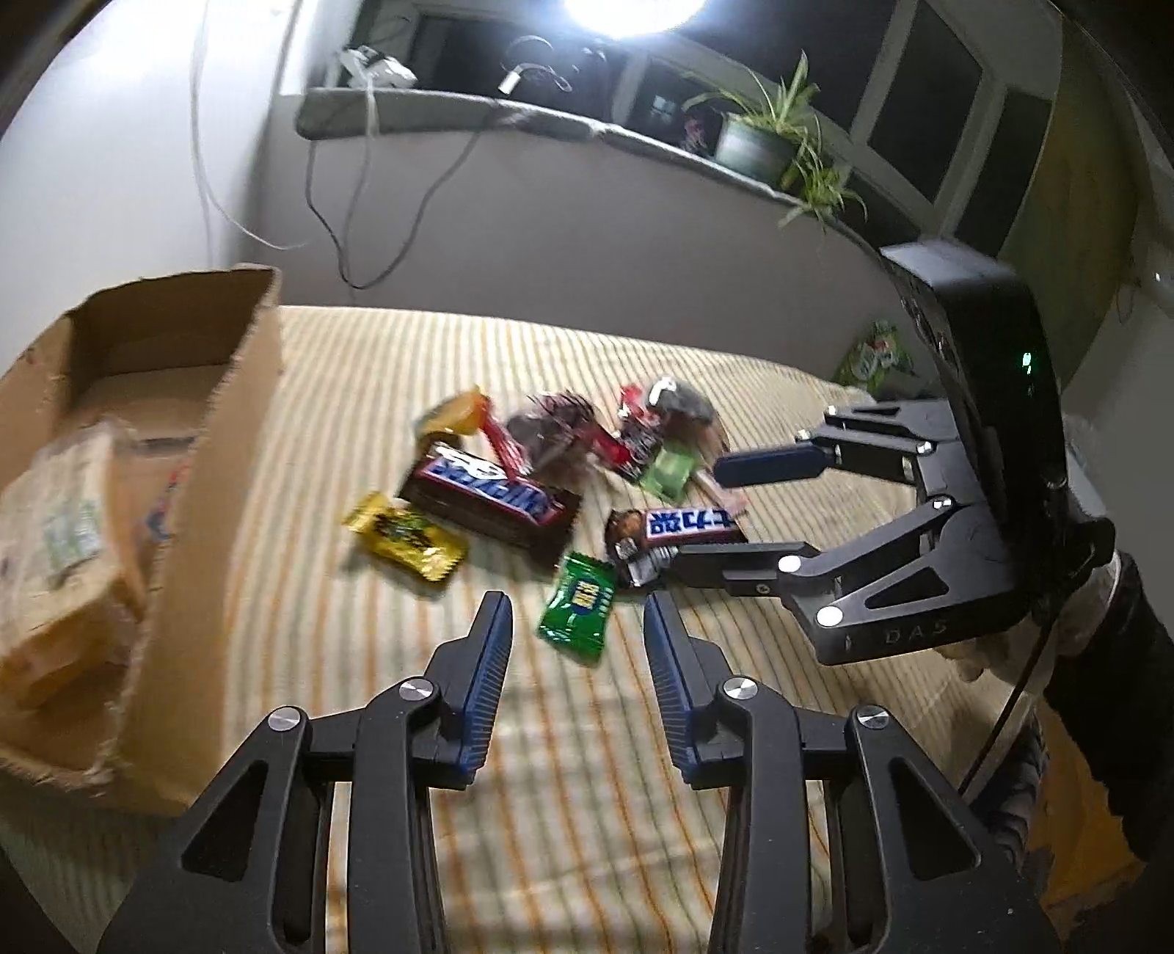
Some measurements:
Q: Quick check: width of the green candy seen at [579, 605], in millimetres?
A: approximately 24 millimetres
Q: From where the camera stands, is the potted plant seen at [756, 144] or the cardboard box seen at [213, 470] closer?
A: the cardboard box
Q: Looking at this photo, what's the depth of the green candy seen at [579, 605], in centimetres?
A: approximately 17.1 centimetres
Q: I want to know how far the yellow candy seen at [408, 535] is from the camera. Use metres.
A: approximately 0.169 metres
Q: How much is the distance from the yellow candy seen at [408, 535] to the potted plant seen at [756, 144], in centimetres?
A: approximately 81.3 centimetres
